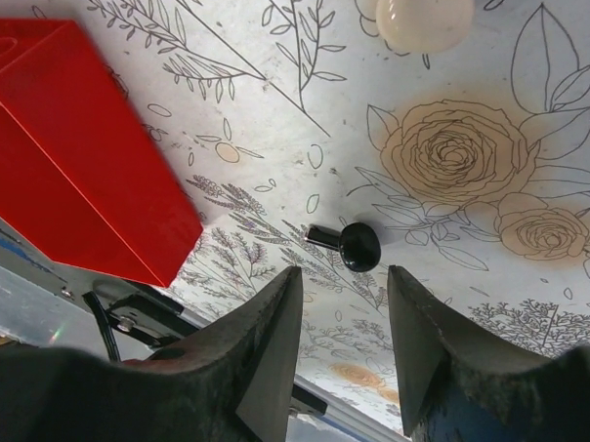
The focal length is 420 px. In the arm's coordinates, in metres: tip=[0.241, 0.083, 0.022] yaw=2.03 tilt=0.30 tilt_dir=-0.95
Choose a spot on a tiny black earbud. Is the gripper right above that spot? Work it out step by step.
Tiny black earbud: at (356, 242)
Where the gripper would land: (350, 256)
Offset right in the picture ≈ 0.001 m
Offset up in the picture ≈ 0.004 m
Picture right, in the arm's axes = (cos(yaw), sin(yaw)) = (cos(2.03), sin(2.03)) = (-0.443, 0.896)
Picture up, in the arm's axes = (-sin(yaw), cos(yaw)) = (-0.896, -0.443)
Move = offset right × picture right + offset up × picture up = 0.001 × (-0.443, 0.896) + 0.004 × (-0.896, -0.443) = (-0.004, -0.001) m
Goal = tip + move = (0.241, 0.083) + (-0.004, -0.001) = (0.237, 0.082) m
Length of the move = √((-0.004)² + (-0.001)²) = 0.004 m
Lined up (within 0.02 m)? 0.004 < 0.02, so yes
